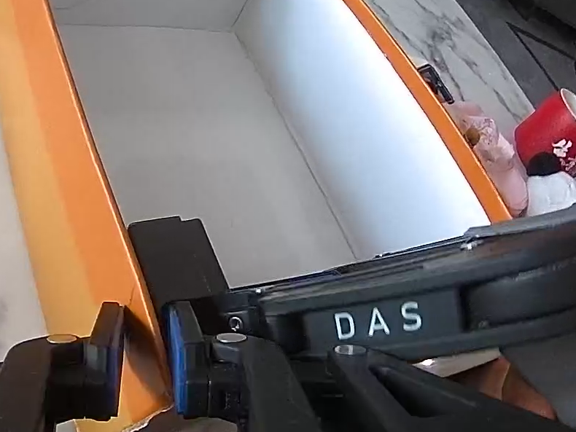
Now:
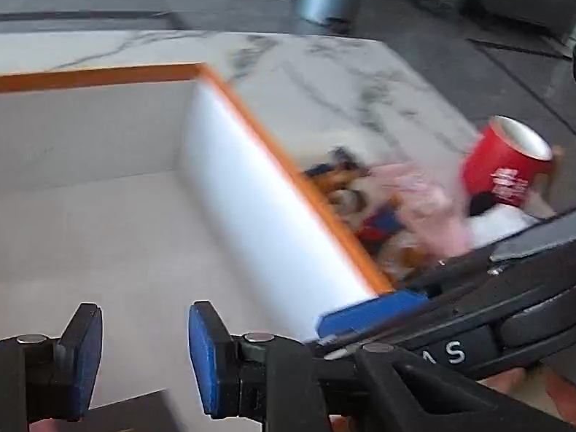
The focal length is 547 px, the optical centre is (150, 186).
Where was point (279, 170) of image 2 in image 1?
[389, 61]
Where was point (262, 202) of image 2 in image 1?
[358, 94]
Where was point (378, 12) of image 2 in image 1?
out of view
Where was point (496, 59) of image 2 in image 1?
[530, 48]
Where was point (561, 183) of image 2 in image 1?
hidden
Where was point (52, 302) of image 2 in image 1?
[111, 153]
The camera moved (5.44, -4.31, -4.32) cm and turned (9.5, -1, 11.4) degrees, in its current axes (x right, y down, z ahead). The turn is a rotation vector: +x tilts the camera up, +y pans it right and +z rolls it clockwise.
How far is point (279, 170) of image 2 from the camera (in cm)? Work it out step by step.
Match in image 1: (389, 61)
Lens distortion: too large to triangulate
Depth ≈ 36.3 cm
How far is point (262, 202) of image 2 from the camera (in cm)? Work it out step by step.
Match in image 1: (358, 94)
Lens distortion: too large to triangulate
Depth ≈ 38.9 cm
